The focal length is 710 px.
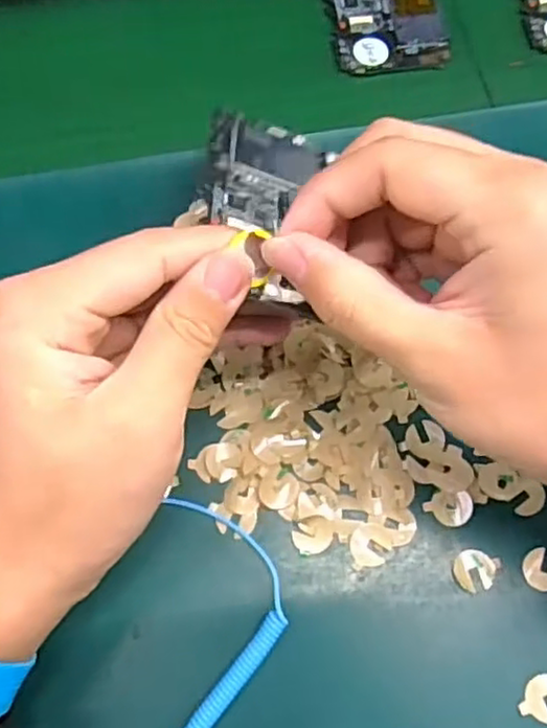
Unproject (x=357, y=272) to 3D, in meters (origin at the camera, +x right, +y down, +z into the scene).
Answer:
(0.026, -0.028, 0.219)

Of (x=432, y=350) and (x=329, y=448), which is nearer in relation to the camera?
(x=432, y=350)

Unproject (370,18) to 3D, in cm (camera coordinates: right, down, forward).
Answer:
(5.7, -20.2, 41.1)

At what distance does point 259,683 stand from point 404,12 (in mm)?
366

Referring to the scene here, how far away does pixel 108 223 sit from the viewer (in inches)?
14.47

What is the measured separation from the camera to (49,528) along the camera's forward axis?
0.21m

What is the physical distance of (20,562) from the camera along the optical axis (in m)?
0.21

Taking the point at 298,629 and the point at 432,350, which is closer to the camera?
the point at 432,350

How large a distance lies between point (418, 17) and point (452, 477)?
269 millimetres

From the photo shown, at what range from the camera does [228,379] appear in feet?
1.07

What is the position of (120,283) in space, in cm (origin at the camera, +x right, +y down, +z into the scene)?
(-4.6, -2.4, 21.7)

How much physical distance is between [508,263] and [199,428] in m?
0.17

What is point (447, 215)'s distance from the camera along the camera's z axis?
0.668ft

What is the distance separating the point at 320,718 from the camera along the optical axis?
0.28 m

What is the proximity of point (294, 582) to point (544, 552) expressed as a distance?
0.353 feet

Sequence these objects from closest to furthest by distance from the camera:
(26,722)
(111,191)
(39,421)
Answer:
(39,421) < (26,722) < (111,191)

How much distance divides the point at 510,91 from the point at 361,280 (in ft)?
0.77

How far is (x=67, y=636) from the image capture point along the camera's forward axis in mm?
292

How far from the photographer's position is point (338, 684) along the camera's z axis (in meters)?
0.29

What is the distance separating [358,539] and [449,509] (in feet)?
0.14

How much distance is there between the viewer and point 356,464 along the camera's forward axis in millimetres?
314

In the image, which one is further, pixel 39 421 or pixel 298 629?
pixel 298 629

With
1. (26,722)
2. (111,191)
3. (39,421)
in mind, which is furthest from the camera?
(111,191)
